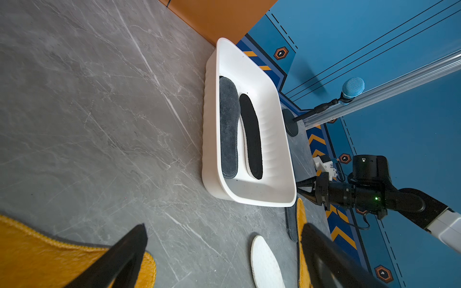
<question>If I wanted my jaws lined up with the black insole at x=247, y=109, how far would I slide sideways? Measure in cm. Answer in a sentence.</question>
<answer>The left/right gap between the gripper fingers and the black insole at x=247, y=109 measures 6.2 cm right.</answer>
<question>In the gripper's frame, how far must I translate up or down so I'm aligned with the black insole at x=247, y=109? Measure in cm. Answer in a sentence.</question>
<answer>The TCP, moving up or down in the gripper frame to center on the black insole at x=247, y=109, needs to go 4.2 cm down.</answer>
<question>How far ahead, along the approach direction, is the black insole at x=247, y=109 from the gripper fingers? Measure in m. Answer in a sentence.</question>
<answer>Along the tool axis, the black insole at x=247, y=109 sits beyond the tool tip by 0.383 m.</answer>
